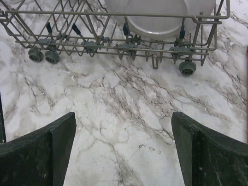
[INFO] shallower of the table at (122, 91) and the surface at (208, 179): surface at (208, 179)
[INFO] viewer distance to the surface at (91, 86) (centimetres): 42.5
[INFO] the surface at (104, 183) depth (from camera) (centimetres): 32.2
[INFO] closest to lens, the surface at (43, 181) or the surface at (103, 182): surface at (43, 181)
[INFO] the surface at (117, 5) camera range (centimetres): 31.8
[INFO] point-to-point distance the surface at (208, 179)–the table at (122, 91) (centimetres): 33.0
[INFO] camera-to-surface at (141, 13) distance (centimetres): 28.2
